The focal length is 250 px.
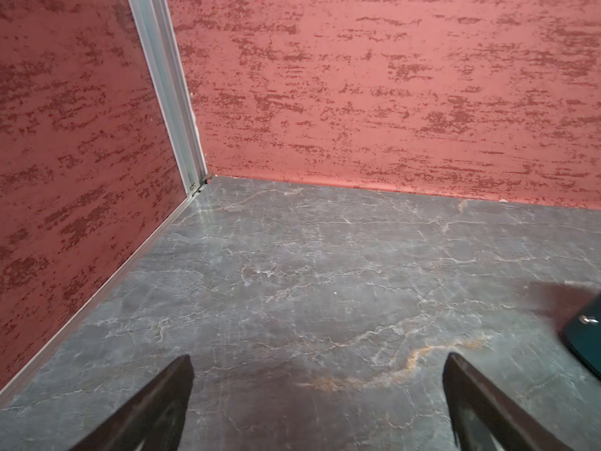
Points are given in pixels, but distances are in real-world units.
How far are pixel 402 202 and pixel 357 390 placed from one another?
283 millimetres

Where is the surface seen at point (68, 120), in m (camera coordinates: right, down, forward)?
(-0.248, -0.106, 0.290)

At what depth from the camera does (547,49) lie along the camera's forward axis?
0.991 ft

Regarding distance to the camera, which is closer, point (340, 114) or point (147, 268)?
point (147, 268)

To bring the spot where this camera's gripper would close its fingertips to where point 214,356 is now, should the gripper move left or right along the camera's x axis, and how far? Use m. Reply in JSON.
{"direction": "left", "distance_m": 0.079}

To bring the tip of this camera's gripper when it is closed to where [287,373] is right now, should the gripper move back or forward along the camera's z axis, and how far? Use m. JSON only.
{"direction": "forward", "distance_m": 0.116}

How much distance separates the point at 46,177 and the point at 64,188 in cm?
1.9

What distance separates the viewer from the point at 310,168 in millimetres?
469

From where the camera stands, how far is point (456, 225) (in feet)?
1.156

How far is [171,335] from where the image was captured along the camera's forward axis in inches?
9.45

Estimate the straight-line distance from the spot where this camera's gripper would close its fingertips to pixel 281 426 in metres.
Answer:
0.124

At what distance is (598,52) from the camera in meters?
0.292

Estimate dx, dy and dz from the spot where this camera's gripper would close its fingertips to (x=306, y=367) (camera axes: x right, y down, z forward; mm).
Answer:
(0, 60, 120)

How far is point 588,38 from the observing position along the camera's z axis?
11.33 inches

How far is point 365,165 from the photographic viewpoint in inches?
17.45

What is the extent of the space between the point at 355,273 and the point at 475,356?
0.130 m

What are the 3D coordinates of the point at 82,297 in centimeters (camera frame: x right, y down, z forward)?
(-26.0, 8.1, 32.3)

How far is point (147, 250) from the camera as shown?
0.326 m

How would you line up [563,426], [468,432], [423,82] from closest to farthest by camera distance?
[468,432]
[563,426]
[423,82]

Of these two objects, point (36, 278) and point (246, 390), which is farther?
point (36, 278)

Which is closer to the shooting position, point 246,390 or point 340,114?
point 246,390

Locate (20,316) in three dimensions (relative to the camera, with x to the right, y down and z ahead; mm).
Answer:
(-267, 81, 263)

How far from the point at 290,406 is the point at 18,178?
30.9 cm

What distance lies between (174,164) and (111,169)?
126 mm

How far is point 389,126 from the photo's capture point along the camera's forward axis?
1.295 feet

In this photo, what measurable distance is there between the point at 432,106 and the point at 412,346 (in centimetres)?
31.9

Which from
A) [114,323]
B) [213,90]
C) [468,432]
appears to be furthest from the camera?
[213,90]
